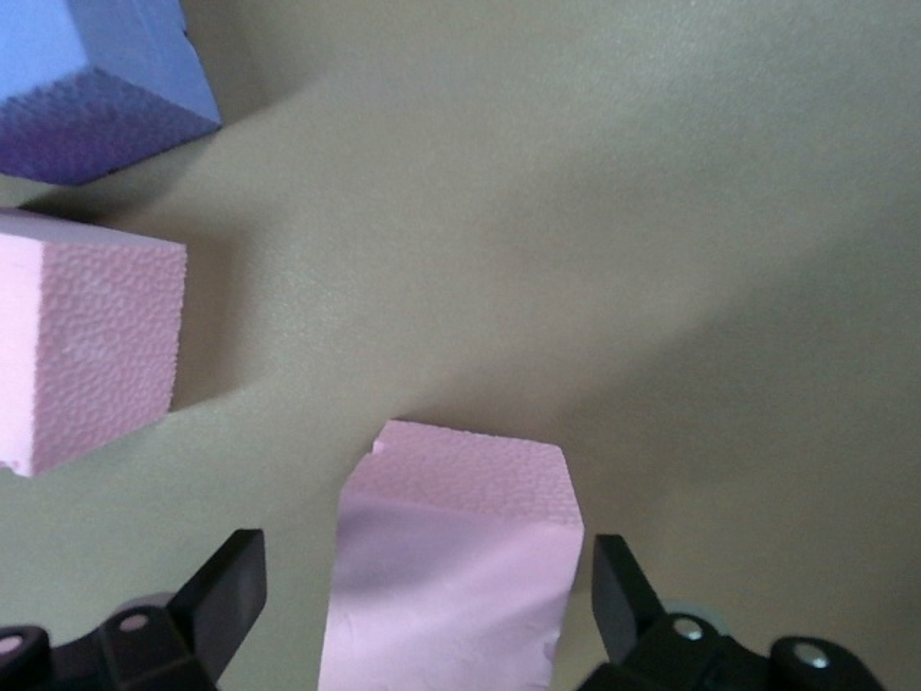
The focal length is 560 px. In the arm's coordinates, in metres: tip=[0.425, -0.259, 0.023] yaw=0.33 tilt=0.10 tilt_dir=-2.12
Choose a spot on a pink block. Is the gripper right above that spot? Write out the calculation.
Pink block: at (458, 539)
Where the gripper would land: (430, 562)
Error right in the picture ≈ 0.011 m
Error up in the picture ≈ 0.024 m
Picture right, in the arm's axes = (cos(yaw), sin(yaw)) = (cos(0.33), sin(0.33)) = (0.946, 0.324)
Picture up, in the arm's axes = (-sin(yaw), cos(yaw)) = (-0.324, 0.946)
Move = error right × picture right + error up × picture up = 0.011 × (0.946, 0.324) + 0.024 × (-0.324, 0.946) = (0.003, 0.026) m
New position = tip + move = (0.425, -0.259) + (0.003, 0.026) = (0.428, -0.233) m
Length of the move = √(0.003² + 0.026²) = 0.026 m
Lined up (within 0.02 m)? 0.026 ≥ 0.02, so no
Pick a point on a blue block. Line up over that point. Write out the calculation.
Blue block: at (104, 85)
Where the gripper would land: (430, 562)
Error right in the picture ≈ -0.071 m
Error up in the picture ≈ 0.130 m
Picture right, in the arm's axes = (cos(yaw), sin(yaw)) = (cos(0.33), sin(0.33)) = (0.946, 0.324)
Picture up, in the arm's axes = (-sin(yaw), cos(yaw)) = (-0.324, 0.946)
Move = error right × picture right + error up × picture up = -0.071 × (0.946, 0.324) + 0.130 × (-0.324, 0.946) = (-0.109, 0.100) m
New position = tip + move = (0.425, -0.259) + (-0.109, 0.100) = (0.316, -0.159) m
Length of the move = √((-0.109)² + 0.100²) = 0.148 m
Lined up before the move (within 0.02 m)? 0.148 ≥ 0.02, so no
